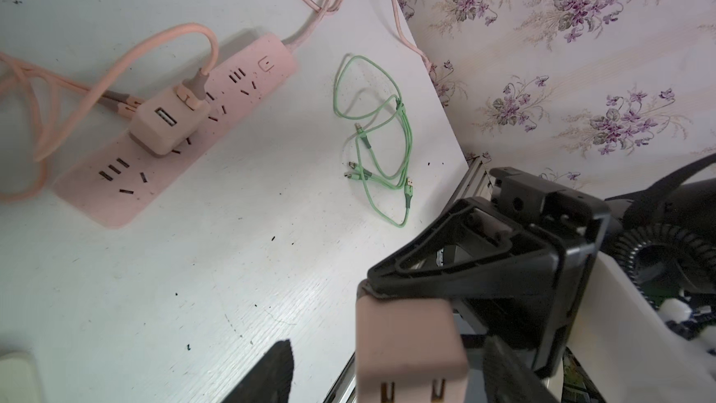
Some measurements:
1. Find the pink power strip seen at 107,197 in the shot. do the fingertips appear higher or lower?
lower
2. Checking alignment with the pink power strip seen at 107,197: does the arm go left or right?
left
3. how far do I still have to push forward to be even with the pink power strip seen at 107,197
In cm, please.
10.6
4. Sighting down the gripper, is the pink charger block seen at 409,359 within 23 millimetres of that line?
yes
